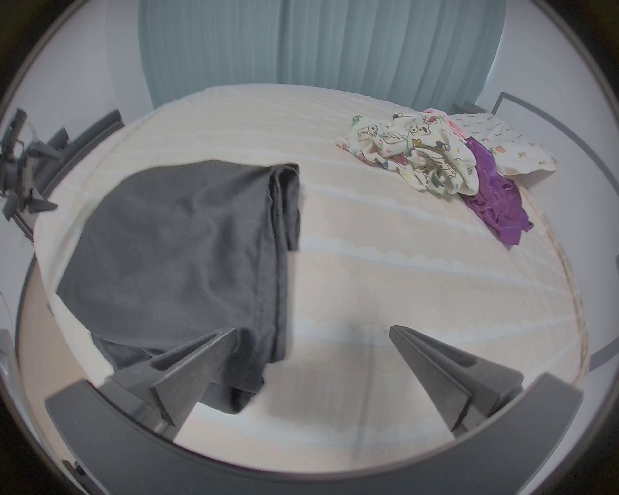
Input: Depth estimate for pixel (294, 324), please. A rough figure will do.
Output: ~0.12 m.
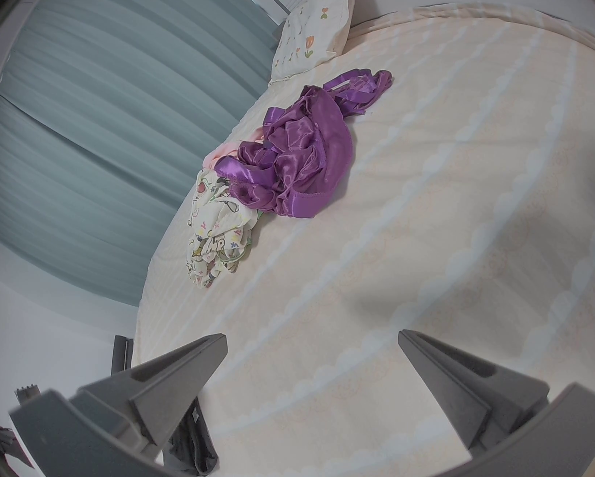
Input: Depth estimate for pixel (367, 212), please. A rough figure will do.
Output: ~0.18 m.
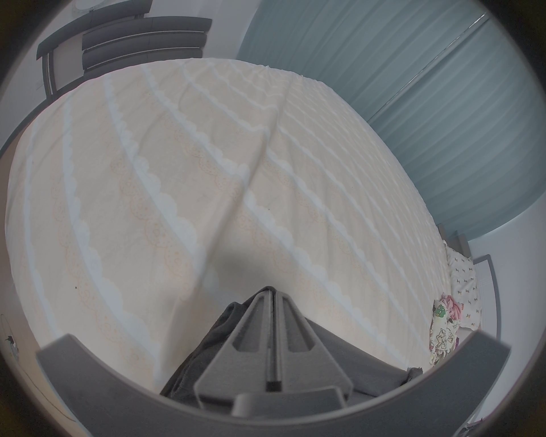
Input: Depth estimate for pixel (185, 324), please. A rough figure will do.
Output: ~0.08 m.
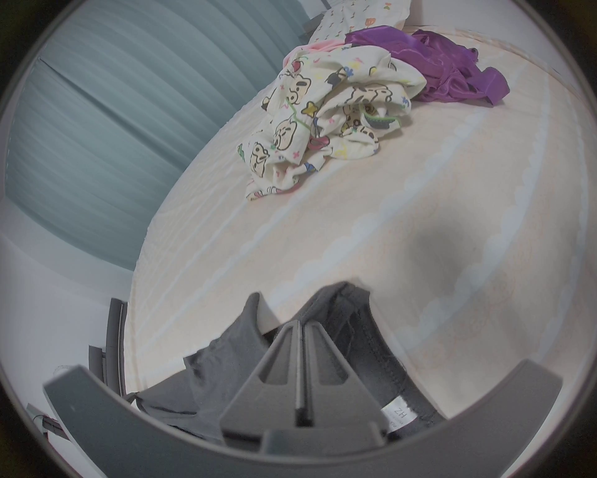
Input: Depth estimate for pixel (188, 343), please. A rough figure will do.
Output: ~0.18 m.
